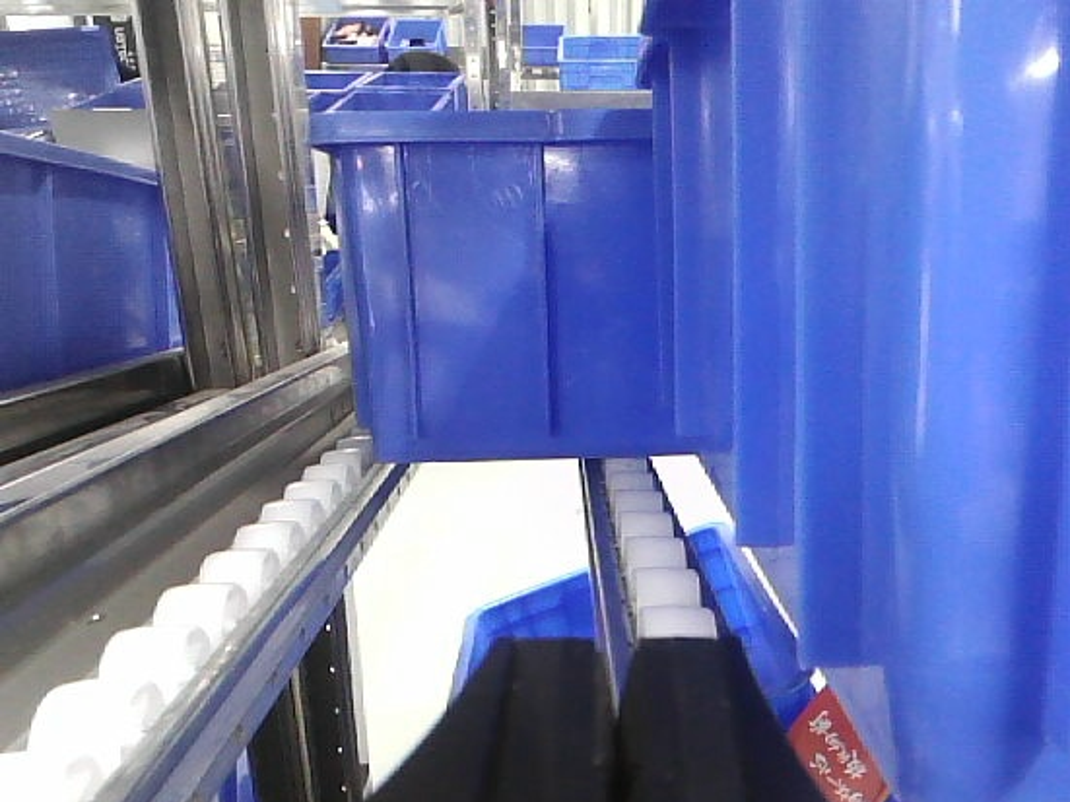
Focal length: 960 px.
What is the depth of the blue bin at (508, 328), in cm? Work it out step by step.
Actual size ≈ 18.5 cm
Edge pixels: (479, 113), (526, 457)
Size in pixels = sqrt((526 - 479)^2 + (457 - 113)^2) = 347 px
Distance from the camera = focal length * actual size / size in pixels = 960 * 18.5 / 347 = 51.2 cm
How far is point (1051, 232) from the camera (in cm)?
15.9
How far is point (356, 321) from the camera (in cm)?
53.3
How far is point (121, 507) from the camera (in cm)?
48.2
